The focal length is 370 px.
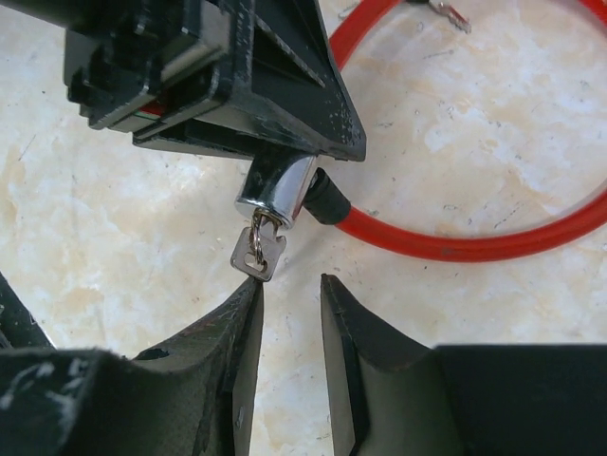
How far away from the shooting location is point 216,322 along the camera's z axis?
3.72 inches

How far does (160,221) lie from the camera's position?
0.724ft

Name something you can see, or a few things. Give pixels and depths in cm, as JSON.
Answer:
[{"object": "key", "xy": [258, 256], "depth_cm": 13.2}]

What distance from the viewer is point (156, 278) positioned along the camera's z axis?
0.215 m

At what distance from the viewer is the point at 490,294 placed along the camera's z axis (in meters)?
0.198

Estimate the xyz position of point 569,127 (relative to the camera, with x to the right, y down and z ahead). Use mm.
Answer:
(152, -59, 210)

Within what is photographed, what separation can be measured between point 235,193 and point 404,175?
9.9 cm

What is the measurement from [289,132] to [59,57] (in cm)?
22.4

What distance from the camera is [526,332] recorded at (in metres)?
0.193

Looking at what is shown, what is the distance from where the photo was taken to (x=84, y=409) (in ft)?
0.102

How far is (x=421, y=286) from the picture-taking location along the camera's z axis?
201 mm

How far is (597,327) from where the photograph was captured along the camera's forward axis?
0.190 meters

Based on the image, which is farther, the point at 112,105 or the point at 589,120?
the point at 589,120

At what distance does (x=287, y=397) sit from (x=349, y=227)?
0.096m

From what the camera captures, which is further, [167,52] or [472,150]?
[472,150]

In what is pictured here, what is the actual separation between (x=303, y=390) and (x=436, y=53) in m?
0.211

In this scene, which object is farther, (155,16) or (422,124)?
(422,124)

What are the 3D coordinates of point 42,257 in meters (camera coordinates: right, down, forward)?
(-0.159, 0.016, 0.223)
